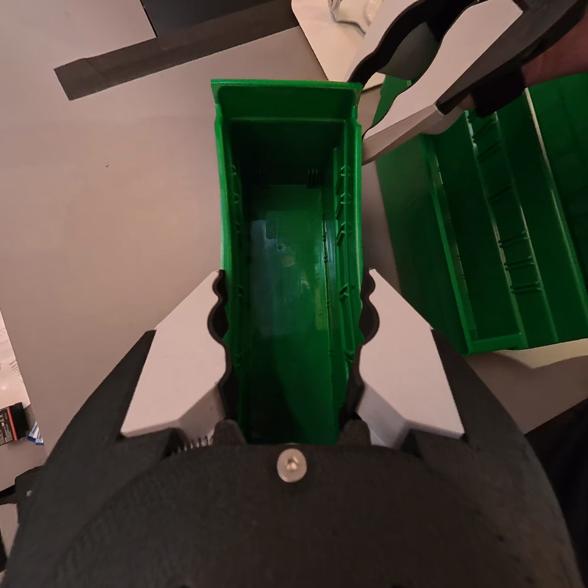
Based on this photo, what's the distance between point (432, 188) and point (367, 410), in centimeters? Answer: My estimate is 19.7 centimeters.
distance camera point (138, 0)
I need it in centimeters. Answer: It's 32.0 centimeters away.
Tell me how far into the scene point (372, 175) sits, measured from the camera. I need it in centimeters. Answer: Roughly 30.8 centimeters from the viewpoint.
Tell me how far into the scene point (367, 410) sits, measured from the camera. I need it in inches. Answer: 2.7 inches or so.
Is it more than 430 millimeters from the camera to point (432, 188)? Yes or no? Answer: no
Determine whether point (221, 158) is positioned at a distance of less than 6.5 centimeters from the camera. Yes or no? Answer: no
